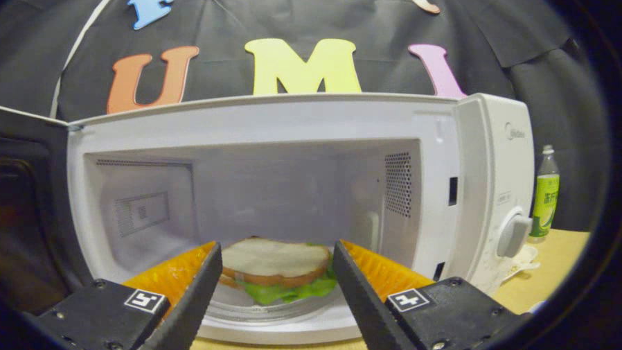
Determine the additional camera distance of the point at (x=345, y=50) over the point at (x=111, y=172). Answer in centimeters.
39.4
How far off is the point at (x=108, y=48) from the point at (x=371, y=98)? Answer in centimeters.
82.6
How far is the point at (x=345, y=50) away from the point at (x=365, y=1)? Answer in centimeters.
34.2
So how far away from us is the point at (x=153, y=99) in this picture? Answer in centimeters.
42.7
